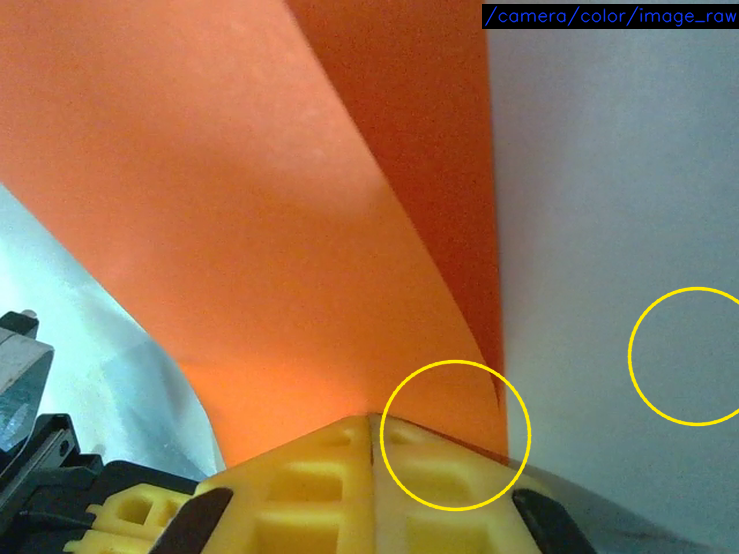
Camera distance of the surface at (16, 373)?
The surface at (16, 373) sits about 120 millimeters away.

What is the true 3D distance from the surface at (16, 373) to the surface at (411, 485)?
Close to 112 millimeters.

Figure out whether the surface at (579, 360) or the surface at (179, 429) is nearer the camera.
The surface at (579, 360) sits closer.

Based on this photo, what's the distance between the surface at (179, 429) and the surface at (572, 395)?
Looks like 154 millimeters.

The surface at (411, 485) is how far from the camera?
Somewhere near 71 millimeters.

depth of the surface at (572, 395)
Close to 63 millimeters.

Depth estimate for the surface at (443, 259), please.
67 millimeters from the camera.

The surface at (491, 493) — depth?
Estimated at 63 millimeters.

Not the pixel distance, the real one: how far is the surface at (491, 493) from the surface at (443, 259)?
roughly 34 millimeters

